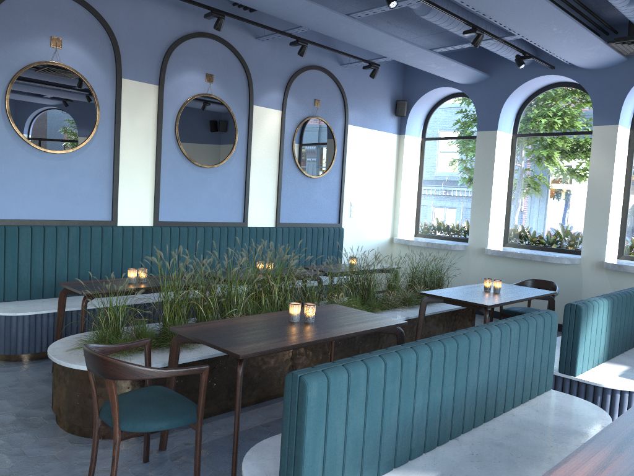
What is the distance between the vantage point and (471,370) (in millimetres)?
2695

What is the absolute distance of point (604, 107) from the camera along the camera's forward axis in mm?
6854

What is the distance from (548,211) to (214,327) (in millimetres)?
6077

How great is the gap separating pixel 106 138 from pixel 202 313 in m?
2.53

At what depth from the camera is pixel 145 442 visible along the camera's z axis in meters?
3.13

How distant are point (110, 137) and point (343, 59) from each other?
375cm

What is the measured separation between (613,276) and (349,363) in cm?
590

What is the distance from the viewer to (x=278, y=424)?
3.78m

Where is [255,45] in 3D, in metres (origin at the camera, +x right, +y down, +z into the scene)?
(-0.77, -2.39, 6.83)

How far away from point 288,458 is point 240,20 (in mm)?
5211

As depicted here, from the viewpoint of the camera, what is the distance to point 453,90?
28.4 feet

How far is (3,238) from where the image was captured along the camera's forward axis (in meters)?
4.96

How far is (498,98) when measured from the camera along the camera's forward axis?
25.8 feet

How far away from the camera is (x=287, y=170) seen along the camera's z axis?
7.40 m

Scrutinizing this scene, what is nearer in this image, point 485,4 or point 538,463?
point 538,463

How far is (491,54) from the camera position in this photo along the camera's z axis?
790 cm

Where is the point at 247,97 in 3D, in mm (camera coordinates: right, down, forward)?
(-865, -1741, 6818)

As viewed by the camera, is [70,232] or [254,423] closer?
[254,423]

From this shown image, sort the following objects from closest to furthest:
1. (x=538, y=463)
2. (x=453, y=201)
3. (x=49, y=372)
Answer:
(x=538, y=463)
(x=49, y=372)
(x=453, y=201)

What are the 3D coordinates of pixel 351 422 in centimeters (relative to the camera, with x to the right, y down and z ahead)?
(13, 69, 207)

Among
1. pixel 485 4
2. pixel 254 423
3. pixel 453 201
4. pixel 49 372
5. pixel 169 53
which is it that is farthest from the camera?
pixel 453 201

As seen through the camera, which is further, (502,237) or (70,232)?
(502,237)

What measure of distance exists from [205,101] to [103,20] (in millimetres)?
1377
